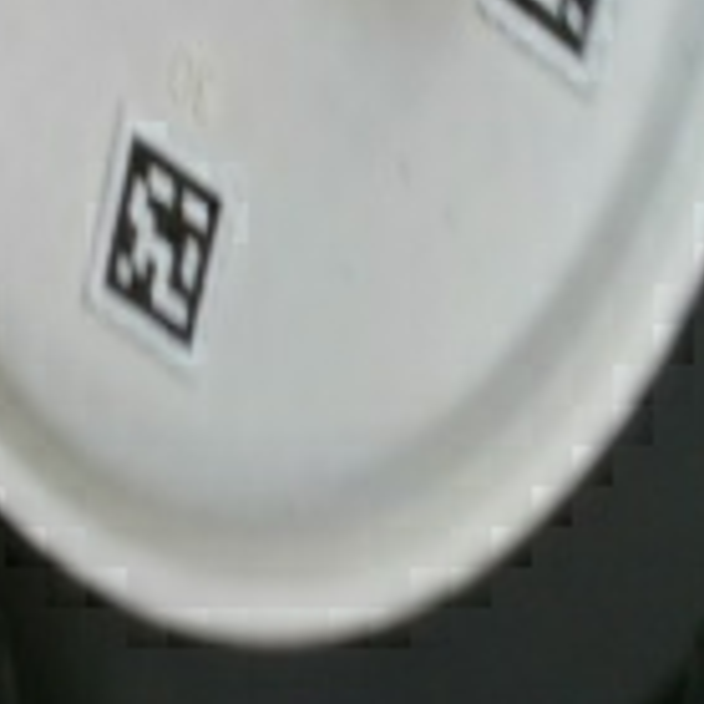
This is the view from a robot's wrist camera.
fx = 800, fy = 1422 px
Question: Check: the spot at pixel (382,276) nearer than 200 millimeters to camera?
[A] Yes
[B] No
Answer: A

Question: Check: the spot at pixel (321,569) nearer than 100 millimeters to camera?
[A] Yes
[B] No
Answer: B

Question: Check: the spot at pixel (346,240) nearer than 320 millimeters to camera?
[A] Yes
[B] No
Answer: A

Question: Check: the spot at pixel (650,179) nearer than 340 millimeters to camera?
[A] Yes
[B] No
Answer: A

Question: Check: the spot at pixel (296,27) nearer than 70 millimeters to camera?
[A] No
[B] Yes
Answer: A

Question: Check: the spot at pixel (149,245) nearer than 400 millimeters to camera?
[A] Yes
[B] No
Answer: A

